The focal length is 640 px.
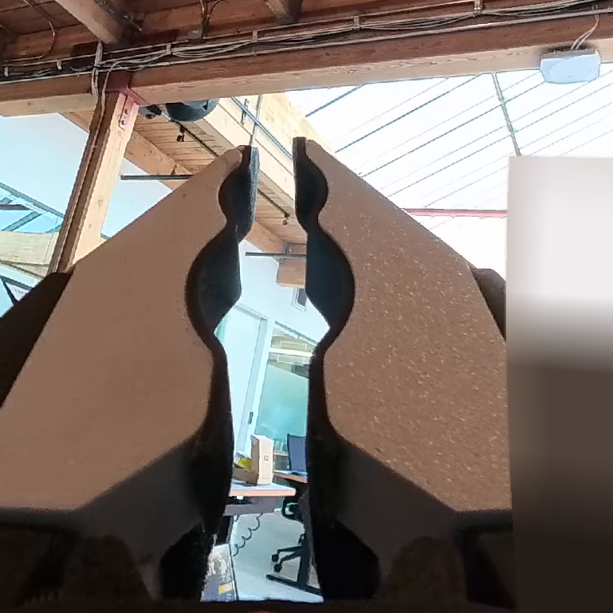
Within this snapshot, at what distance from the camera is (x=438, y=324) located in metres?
0.088

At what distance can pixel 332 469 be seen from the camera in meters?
0.075

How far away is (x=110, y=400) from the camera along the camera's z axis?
7.7 cm

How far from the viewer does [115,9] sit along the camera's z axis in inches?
146.80

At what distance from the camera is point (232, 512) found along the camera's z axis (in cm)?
353.2

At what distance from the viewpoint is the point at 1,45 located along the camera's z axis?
14.677ft

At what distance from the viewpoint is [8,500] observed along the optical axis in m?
0.068

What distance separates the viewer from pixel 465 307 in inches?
3.58
